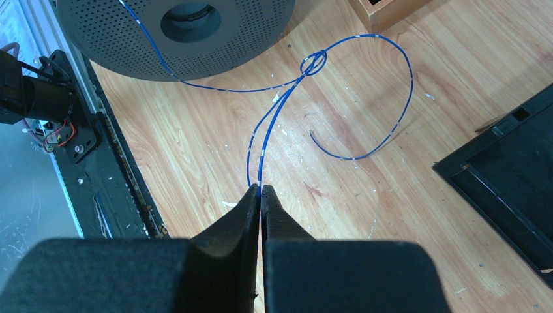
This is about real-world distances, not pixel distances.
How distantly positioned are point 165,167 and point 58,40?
33.7 cm

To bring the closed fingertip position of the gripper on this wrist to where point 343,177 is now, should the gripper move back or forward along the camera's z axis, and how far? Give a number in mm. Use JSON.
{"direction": "forward", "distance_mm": 148}

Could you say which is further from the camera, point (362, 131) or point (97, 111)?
point (97, 111)

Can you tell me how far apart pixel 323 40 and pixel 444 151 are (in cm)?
17.0

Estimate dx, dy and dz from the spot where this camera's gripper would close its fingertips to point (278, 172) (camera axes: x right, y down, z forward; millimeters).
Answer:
(12, 1, 176)

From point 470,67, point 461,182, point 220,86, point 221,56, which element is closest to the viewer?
point 461,182

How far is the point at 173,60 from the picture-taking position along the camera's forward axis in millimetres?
290

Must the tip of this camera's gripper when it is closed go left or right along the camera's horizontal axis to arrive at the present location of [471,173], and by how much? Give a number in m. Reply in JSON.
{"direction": "right", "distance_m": 0.160}

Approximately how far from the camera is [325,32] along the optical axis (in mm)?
312

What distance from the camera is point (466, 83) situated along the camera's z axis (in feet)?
0.848

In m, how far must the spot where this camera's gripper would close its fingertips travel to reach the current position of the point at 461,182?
0.176

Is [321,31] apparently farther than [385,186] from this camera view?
Yes

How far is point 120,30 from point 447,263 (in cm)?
35.7

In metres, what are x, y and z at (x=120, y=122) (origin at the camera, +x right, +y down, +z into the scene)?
(-0.234, -0.050, 0.427)

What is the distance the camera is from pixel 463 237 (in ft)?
0.831

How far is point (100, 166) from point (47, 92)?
131 millimetres

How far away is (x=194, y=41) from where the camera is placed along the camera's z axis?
273 mm

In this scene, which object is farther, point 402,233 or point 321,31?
point 321,31

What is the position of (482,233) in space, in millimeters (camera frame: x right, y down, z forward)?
(186, 71, 248)

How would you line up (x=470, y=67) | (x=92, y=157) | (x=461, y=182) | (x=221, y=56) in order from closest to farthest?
1. (x=461, y=182)
2. (x=470, y=67)
3. (x=221, y=56)
4. (x=92, y=157)

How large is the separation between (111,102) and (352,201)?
15.35 inches

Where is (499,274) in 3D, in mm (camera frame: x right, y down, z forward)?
(197, 104, 242)

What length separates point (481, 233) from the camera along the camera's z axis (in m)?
0.249

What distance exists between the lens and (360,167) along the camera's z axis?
0.291 metres

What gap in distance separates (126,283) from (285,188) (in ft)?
0.959

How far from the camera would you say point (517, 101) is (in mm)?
243

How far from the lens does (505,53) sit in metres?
0.248
